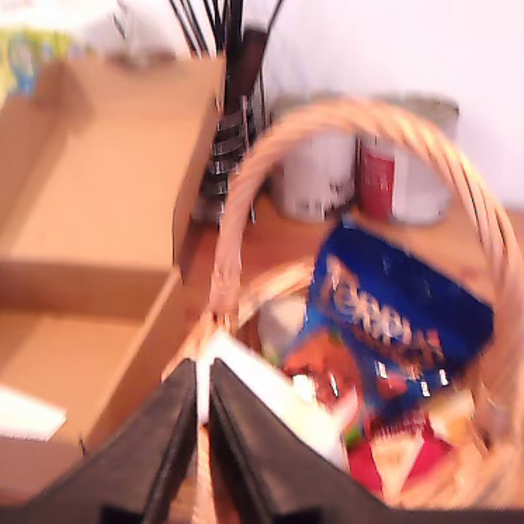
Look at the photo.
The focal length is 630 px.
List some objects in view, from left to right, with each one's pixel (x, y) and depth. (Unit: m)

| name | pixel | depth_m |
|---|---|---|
| paintbrush | [243, 75] | 0.692 |
| paint can | [316, 180] | 0.704 |
| blue snack bag | [382, 325] | 0.374 |
| paint can | [394, 183] | 0.686 |

